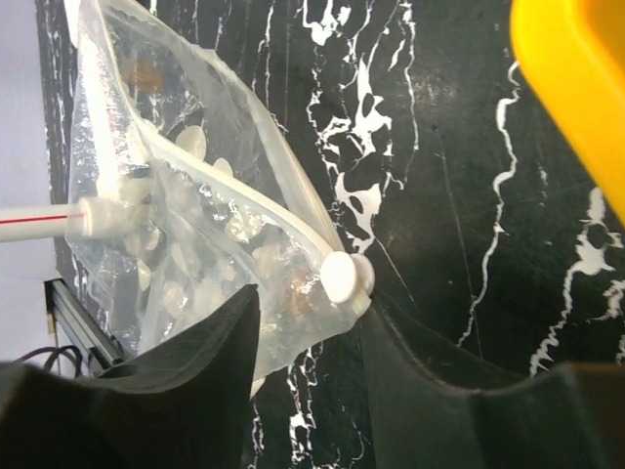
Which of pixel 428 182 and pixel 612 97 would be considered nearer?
pixel 612 97

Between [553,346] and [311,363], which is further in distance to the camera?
[311,363]

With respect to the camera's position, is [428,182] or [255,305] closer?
[255,305]

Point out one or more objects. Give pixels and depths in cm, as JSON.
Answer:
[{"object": "yellow rectangular plastic tray", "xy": [611, 147], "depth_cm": 6.7}]

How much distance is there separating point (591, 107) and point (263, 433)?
263mm

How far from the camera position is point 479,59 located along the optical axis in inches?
5.64

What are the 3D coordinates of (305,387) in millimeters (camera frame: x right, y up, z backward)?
(-4, -85, -234)

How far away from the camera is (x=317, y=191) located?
208 millimetres

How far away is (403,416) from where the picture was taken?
0.073 metres

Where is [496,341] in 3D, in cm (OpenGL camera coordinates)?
(6.5, -3.8, -14.9)

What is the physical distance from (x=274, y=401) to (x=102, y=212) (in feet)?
0.683

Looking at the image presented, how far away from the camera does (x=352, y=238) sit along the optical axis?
0.195 m

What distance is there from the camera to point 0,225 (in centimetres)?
29.7

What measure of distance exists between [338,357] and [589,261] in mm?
123

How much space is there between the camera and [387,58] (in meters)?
0.170

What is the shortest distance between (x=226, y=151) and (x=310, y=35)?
8.4cm

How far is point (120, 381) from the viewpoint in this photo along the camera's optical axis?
6.8 centimetres

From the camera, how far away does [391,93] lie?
0.559ft
